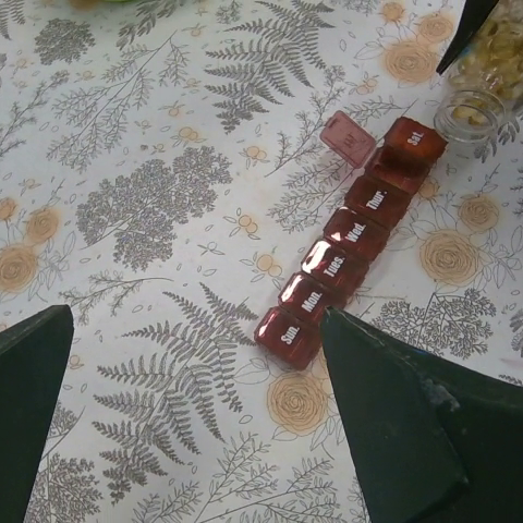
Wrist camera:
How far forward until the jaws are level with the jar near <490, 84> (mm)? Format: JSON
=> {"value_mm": 160}
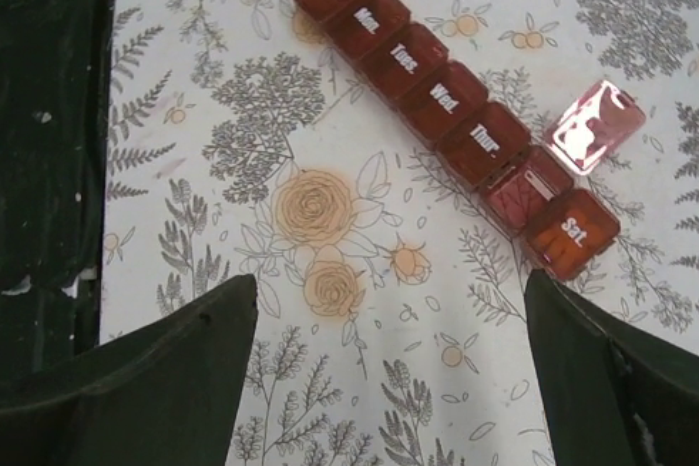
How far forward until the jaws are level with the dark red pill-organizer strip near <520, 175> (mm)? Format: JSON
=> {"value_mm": 97}
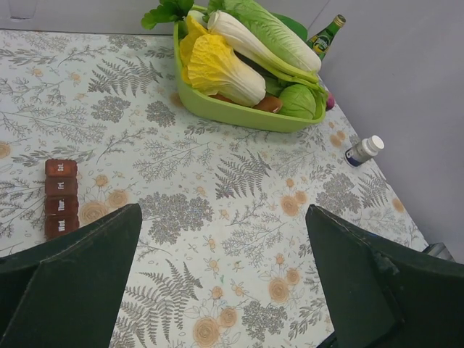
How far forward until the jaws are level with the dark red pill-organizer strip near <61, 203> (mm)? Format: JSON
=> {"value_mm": 133}
